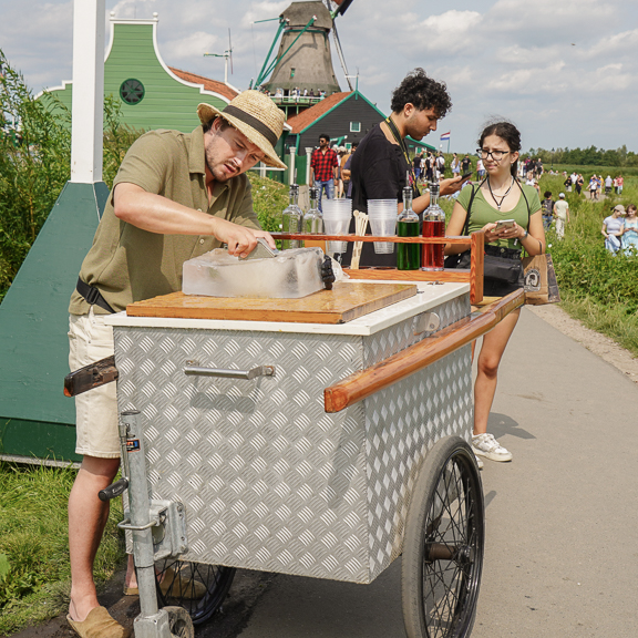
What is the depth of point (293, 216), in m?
4.46
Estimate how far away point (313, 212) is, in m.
4.40
